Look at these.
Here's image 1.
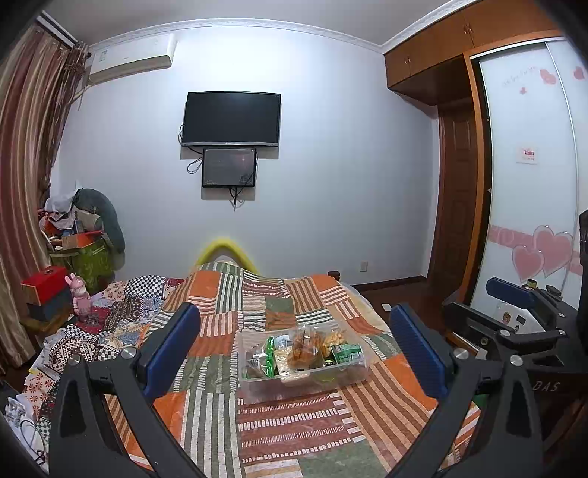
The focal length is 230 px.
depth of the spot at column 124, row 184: 1.41 m
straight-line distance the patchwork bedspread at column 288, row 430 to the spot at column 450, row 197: 2.38 m
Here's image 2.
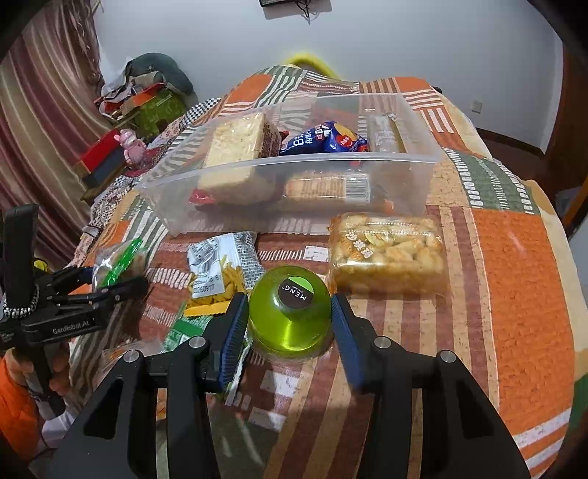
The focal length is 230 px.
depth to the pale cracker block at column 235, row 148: 0.18 m
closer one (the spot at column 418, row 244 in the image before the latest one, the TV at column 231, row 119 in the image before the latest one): The TV at column 231, row 119 in the image before the latest one
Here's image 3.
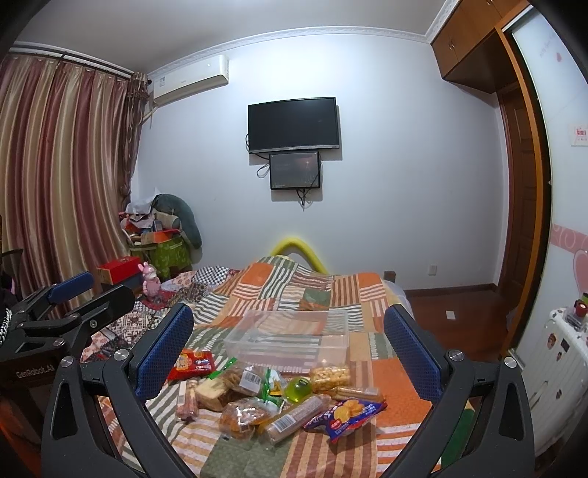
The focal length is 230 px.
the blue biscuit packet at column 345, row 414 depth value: 0.23 m
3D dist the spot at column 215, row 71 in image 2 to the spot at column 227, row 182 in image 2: 1.68 m
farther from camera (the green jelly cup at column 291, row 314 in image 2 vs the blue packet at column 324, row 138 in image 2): The blue packet
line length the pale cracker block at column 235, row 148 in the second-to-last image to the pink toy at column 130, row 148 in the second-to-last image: 1.04 m
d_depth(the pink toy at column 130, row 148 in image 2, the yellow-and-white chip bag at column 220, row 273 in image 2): 0.69 m
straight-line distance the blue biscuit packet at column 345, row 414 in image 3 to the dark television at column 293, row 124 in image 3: 1.80 m
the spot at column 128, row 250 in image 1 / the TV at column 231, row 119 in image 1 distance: 1.32 m
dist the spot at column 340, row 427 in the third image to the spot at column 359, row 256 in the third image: 1.70 m
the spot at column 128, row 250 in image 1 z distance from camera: 1.52 m
